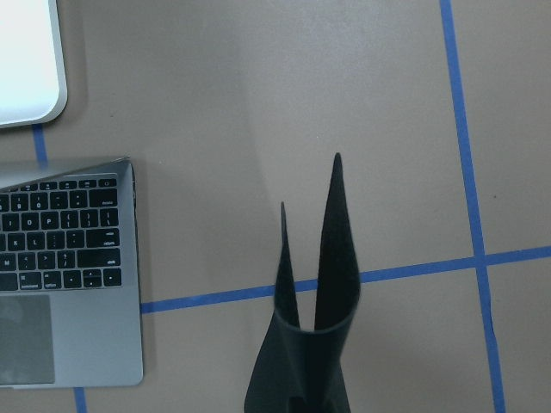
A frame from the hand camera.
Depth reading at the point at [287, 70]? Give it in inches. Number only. 14.6
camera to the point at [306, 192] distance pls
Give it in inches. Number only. 14.5
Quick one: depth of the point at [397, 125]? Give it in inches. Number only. 14.4
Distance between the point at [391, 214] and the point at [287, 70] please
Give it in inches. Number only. 6.5
